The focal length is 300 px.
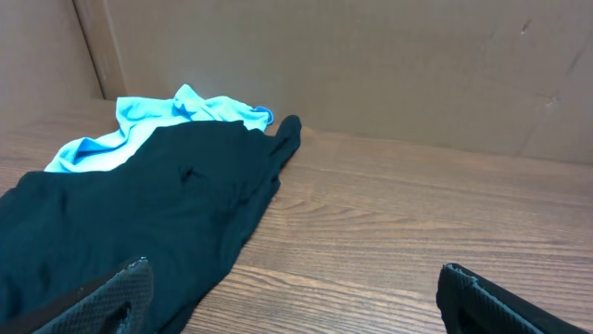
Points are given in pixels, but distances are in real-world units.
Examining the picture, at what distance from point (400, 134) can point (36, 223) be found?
0.566 m

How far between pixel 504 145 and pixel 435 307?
1.447 ft

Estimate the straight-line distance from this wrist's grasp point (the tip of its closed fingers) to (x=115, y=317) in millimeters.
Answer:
51

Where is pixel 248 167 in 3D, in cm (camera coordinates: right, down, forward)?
(-7.0, -0.1, 42.8)

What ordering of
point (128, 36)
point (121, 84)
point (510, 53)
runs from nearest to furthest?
point (510, 53) < point (128, 36) < point (121, 84)

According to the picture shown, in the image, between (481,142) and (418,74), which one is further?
(481,142)

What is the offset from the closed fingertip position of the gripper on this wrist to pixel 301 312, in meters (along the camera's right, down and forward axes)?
(0.004, 0.093, 0.169)

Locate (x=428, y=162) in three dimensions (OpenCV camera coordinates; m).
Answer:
(0.233, -0.010, 0.535)

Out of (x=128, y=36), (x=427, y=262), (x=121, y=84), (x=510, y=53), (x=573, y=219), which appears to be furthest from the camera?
(x=121, y=84)

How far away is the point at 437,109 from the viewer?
56.0cm

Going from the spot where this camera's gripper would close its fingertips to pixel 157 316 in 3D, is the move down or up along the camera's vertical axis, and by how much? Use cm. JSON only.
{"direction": "down", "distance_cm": 7.8}

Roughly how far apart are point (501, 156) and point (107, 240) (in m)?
0.657

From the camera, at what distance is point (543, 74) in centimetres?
50.1

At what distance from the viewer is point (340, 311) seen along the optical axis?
269 mm

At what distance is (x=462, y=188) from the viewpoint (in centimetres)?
46.7

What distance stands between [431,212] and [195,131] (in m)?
0.376

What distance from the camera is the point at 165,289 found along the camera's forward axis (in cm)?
23.9

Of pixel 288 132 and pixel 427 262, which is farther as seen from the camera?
pixel 288 132

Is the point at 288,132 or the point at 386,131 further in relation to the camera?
the point at 386,131

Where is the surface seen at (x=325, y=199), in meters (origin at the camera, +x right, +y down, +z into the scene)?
(0.038, 0.042, 0.413)

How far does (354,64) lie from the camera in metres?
0.537

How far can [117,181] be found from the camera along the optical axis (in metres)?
0.355

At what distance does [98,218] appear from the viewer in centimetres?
29.0

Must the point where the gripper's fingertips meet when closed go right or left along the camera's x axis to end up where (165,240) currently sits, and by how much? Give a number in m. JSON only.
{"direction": "left", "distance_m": 0.121}

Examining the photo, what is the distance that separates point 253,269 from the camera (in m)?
0.300

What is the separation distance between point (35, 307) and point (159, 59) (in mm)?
500

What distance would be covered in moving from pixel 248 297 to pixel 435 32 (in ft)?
1.592
